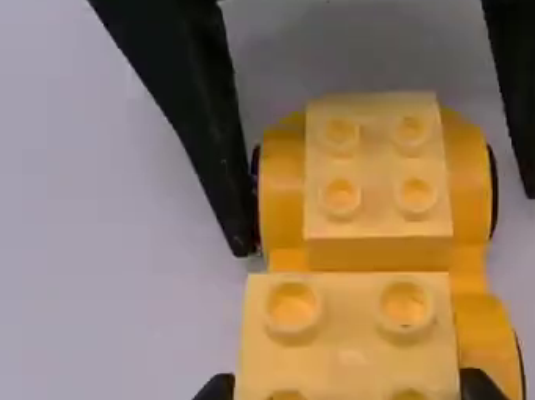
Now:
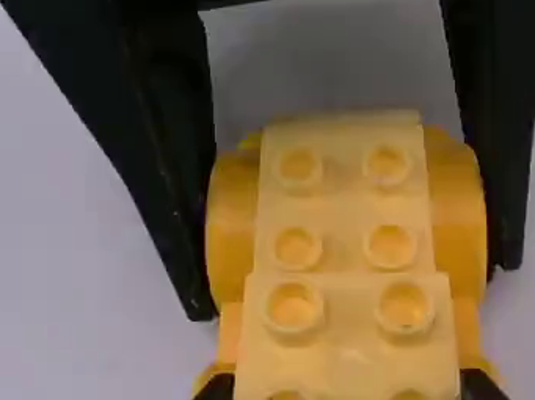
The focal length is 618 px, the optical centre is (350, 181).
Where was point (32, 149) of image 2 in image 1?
[74, 140]
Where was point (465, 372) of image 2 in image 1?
on the gripper
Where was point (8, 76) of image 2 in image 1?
[49, 74]
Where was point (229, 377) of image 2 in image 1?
on the gripper
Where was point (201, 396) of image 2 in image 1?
on the gripper
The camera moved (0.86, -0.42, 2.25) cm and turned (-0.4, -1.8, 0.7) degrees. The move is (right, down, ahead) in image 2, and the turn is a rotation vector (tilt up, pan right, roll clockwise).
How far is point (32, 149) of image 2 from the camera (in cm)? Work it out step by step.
In image 1: (74, 140)
Lens distortion: small
Corrected for the turn = (74, 140) rotated by (0.4, 1.8, -0.7) degrees = (96, 139)
Parallax in x = 96 - 32 = 64 px
Pixels from centre = 96 - 350 = -254 px
Depth = (focal length × move right - pixels from centre × move ahead) / parallax = (618 × 0.86 - (-254) × 2.25) / 64 = (531.48 - (-571.5)) / 64 = 1102.98 / 64 = 17.2 cm
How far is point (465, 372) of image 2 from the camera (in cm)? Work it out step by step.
In image 1: it moves with the camera, so can't triangulate
Depth ≈ 9.1 cm
